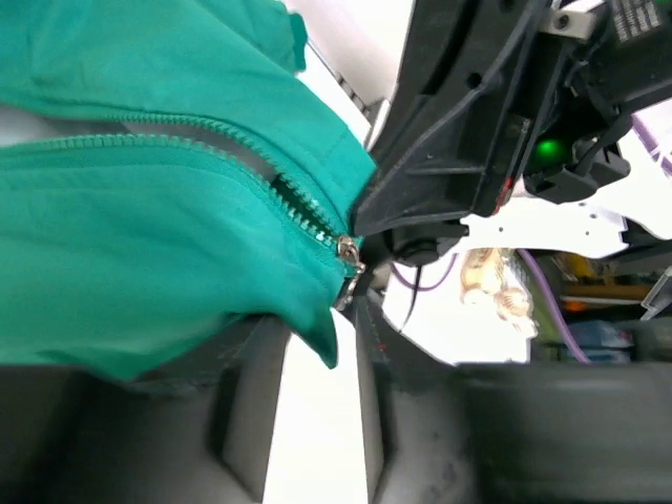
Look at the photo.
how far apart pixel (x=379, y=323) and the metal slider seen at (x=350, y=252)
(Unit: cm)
5.2

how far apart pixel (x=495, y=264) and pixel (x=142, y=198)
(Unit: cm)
68.2

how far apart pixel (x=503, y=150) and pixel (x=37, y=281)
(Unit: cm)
19.6

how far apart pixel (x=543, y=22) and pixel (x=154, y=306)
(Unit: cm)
19.3

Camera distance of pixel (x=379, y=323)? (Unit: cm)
11.2

